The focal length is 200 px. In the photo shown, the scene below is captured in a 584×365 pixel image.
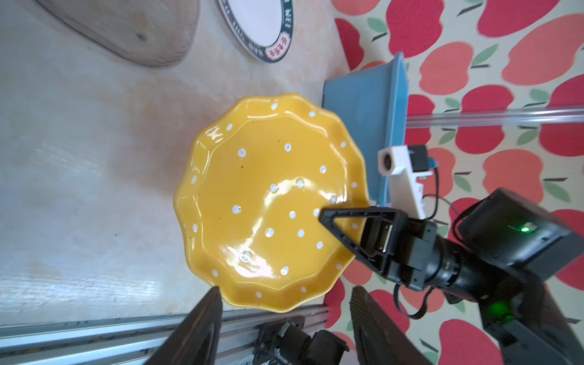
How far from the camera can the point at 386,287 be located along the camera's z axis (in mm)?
681

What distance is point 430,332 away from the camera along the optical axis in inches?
23.21

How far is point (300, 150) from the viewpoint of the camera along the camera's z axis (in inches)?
8.60

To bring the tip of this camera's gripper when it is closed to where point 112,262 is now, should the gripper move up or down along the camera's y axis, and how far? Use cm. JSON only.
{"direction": "down", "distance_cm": 3.0}

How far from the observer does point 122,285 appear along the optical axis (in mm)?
219

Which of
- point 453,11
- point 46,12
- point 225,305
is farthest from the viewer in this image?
point 453,11

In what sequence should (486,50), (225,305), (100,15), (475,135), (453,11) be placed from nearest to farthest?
(100,15), (225,305), (453,11), (486,50), (475,135)

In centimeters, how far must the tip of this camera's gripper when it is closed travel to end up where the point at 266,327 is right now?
40.7

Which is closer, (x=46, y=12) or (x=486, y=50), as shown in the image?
(x=46, y=12)

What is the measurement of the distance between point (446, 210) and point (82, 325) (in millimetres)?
874

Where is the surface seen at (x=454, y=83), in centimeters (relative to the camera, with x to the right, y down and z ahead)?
(54.5, -29.1, 66.5)

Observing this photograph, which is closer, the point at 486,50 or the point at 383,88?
the point at 383,88

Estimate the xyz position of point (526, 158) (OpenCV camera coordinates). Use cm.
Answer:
(73.8, -5.9, 63.1)

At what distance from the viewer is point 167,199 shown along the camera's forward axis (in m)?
0.249

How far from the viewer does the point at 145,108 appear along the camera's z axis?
22.2cm

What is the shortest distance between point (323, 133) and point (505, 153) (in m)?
0.798

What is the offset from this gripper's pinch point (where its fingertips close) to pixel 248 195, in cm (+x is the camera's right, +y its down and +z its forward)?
(-3.8, -3.6, 10.8)

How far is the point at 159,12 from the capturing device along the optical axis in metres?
0.224

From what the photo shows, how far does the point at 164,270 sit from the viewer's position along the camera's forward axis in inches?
10.00

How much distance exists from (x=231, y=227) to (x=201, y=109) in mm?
165

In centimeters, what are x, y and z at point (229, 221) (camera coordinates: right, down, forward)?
(-5.6, 3.8, 19.6)

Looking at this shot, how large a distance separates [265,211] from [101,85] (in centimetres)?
19.0

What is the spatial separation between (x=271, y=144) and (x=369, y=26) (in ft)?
1.958

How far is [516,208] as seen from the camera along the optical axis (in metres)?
0.192

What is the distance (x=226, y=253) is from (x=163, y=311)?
0.146 meters

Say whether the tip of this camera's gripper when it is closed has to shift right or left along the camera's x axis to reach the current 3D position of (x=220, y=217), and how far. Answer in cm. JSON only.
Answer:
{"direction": "left", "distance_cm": 6.3}

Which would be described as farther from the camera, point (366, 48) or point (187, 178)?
point (366, 48)
